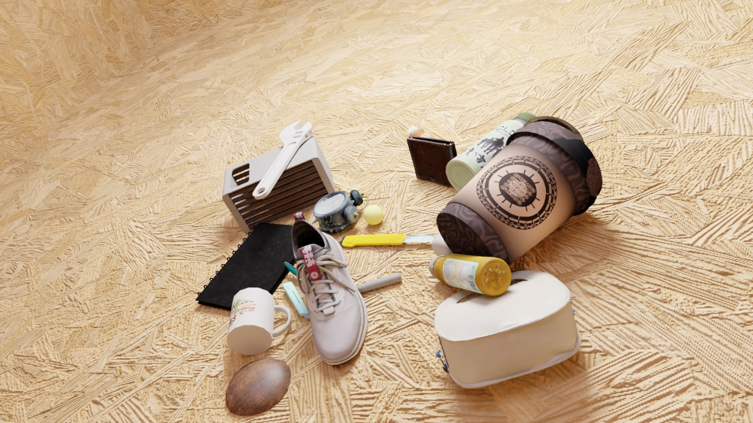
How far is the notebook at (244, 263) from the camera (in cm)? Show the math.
Edges: (290, 225), (221, 308)
True size across the view ≈ 22.2 cm
Size in pixels = sqrt((290 - 221)^2 + (308 - 225)^2) = 108 px
Focal length ≈ 540 px
Depth = focal length * true size / size in pixels = 540 * 22.2 / 108 = 111.0 cm
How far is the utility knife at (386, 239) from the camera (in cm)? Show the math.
Edges: (339, 241), (433, 238)
True size across the view ≈ 17.9 cm
Size in pixels = sqrt((433 - 339)^2 + (241 - 238)^2) = 94 px
Depth = focal length * true size / size in pixels = 540 * 17.9 / 94 = 102.8 cm
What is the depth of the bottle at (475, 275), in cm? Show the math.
Edges: (429, 270), (511, 277)
True size across the view ≈ 12.5 cm
Size in pixels = sqrt((511 - 429)^2 + (277 - 270)^2) = 82 px
Depth = focal length * true size / size in pixels = 540 * 12.5 / 82 = 82.3 cm
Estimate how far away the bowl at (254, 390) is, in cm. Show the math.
Edges: (227, 387), (288, 387)
True size across the view ≈ 9.7 cm
Size in pixels = 288 - 227 = 61 px
Depth = focal length * true size / size in pixels = 540 * 9.7 / 61 = 85.9 cm
